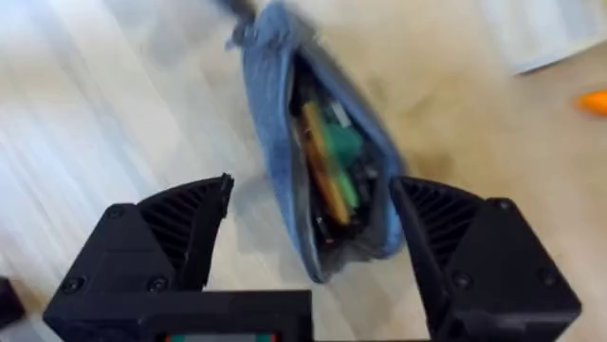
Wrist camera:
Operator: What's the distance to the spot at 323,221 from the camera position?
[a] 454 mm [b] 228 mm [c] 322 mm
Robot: [c] 322 mm
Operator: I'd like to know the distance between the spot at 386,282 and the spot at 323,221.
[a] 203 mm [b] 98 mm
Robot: [b] 98 mm
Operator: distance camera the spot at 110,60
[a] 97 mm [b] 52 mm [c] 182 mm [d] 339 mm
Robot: [d] 339 mm
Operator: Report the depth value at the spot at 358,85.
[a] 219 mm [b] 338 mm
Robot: [b] 338 mm
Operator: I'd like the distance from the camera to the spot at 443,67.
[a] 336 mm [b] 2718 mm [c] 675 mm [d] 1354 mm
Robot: [a] 336 mm
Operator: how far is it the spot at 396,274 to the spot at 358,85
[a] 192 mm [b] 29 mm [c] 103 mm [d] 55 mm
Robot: [a] 192 mm
